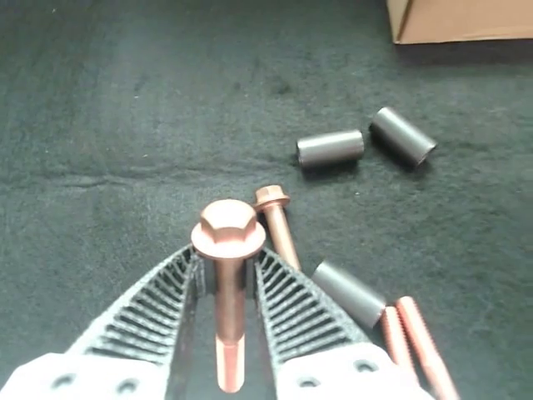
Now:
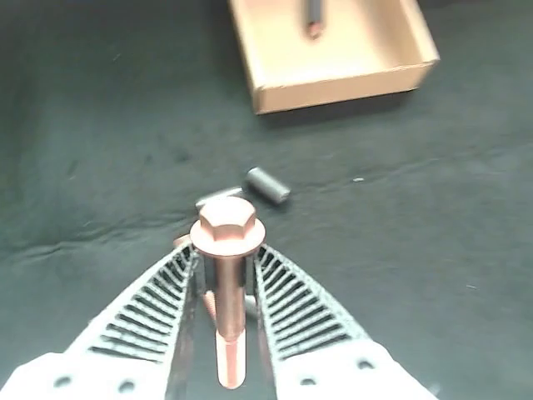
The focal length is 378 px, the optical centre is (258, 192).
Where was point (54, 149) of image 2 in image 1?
[121, 62]
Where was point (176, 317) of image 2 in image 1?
on the gripper
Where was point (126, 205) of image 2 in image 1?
[197, 139]
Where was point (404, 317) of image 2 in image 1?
out of view
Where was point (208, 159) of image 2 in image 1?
[316, 96]
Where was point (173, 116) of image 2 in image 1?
[275, 39]
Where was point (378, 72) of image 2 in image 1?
out of view
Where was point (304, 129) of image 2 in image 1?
[460, 71]
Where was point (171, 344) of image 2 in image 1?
on the gripper
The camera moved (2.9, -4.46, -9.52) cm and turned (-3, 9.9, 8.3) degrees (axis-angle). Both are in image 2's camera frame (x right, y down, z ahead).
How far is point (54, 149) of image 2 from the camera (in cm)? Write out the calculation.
In image 1: (121, 62)
Lens distortion: small
With the camera's turn undone = (121, 62) rotated by (3, -9.9, -8.3) degrees = (16, 55)
Parallax in y = 55 - 149 = -94 px
Pixels from centre = 55 - 192 = -137 px
Depth = (focal length × move down - pixels from centre × move ahead) / parallax = (378 × (-4.46) - (-137) × (-9.52)) / (-94) = (-1685.88 - 1304.24) / (-94) = -2990.12 / (-94) = 31.8 cm
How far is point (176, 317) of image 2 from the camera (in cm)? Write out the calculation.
In image 1: it moves with the camera, so can't triangulate
Estimated depth ≈ 9.2 cm
